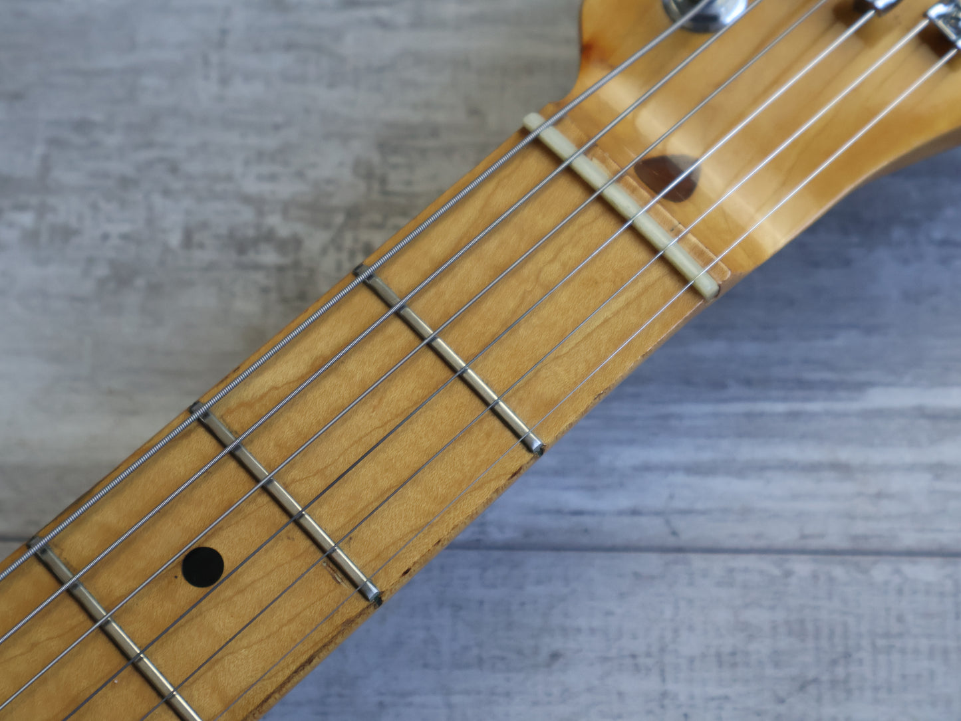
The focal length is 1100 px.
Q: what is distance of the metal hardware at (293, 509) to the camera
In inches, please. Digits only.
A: 6.9
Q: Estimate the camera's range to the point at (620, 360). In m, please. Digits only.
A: 0.182
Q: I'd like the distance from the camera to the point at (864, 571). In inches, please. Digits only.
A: 8.8
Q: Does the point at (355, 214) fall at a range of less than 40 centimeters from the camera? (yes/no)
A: yes
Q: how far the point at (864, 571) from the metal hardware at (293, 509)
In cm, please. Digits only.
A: 12.0
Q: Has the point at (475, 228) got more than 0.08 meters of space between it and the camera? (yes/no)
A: yes
